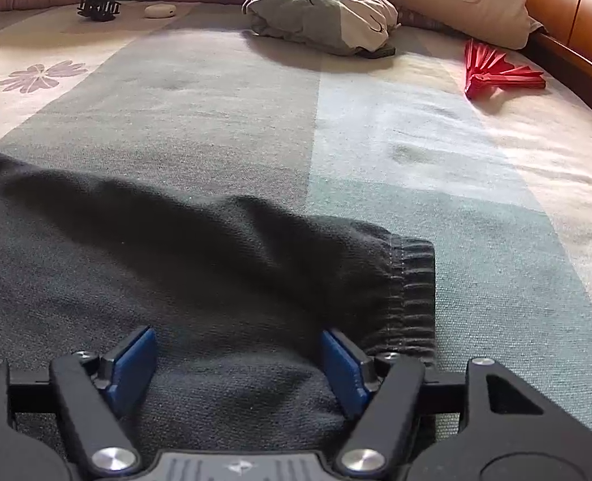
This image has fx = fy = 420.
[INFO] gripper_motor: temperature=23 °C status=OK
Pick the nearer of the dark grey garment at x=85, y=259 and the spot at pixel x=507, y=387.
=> spot at pixel x=507, y=387
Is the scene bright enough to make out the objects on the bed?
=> Yes, the scene is well lit and the objects on the bed can be made out.
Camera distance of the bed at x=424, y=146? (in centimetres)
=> 32.1
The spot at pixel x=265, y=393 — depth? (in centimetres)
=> 14.2
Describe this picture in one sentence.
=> A gripper with blue pads is positioned over a dark piece of clothing on a bed with a patchwork-patterned cover, with a bundled cloth, a red folded item and a few small things farther back.
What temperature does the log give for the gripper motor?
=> The log gives a gripper motor temperature of 23 °C.
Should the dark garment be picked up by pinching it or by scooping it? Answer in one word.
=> Pinching
